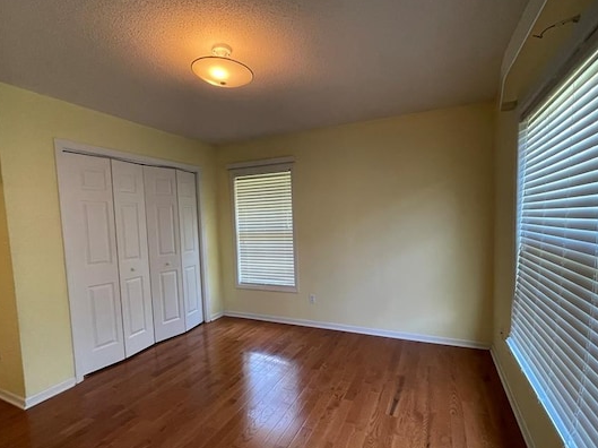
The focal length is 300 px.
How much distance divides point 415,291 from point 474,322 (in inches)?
25.5

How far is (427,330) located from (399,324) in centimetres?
30

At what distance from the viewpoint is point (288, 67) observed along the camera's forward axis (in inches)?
87.4

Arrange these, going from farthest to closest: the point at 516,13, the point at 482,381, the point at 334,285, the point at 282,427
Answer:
the point at 334,285
the point at 482,381
the point at 282,427
the point at 516,13

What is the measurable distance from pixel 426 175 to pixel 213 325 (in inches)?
130

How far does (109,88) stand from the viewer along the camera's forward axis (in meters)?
2.52

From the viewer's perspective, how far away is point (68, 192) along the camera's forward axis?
8.99ft

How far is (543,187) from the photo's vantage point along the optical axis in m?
1.55

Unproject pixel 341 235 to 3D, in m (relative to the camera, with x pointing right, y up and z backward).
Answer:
(0.53, -0.16, -3.60)

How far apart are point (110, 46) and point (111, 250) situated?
1.91 meters

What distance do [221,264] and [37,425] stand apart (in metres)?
2.56

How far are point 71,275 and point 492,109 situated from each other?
4223mm

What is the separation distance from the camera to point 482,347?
2.94 m

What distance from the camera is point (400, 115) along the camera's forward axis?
3.27 metres

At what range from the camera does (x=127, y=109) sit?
2.96 metres

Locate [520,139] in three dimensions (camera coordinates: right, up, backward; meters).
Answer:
(1.47, 0.55, -1.95)

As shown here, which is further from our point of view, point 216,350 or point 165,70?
point 216,350

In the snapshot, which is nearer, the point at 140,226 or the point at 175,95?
the point at 175,95

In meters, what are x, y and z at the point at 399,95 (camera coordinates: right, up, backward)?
(0.92, 1.16, -2.74)

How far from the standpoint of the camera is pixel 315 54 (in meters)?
2.06

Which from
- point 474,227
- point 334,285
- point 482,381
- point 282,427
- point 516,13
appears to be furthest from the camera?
point 334,285

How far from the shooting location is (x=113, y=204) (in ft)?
10.2
